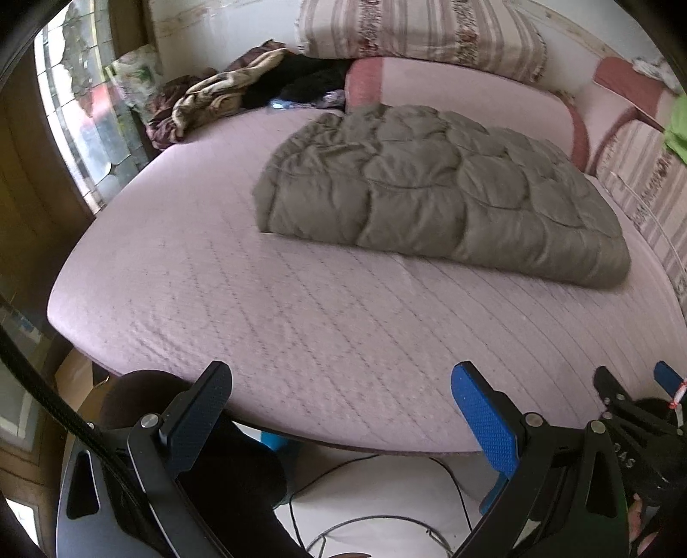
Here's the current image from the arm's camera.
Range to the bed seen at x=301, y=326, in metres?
0.240
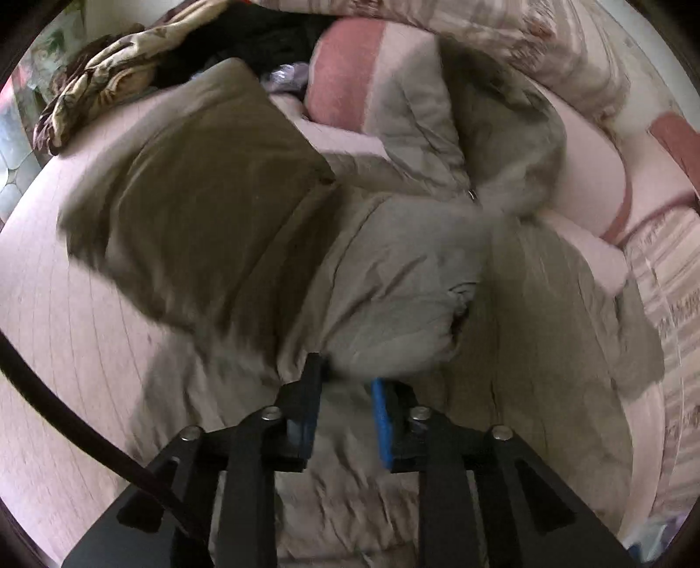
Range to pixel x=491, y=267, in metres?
0.219
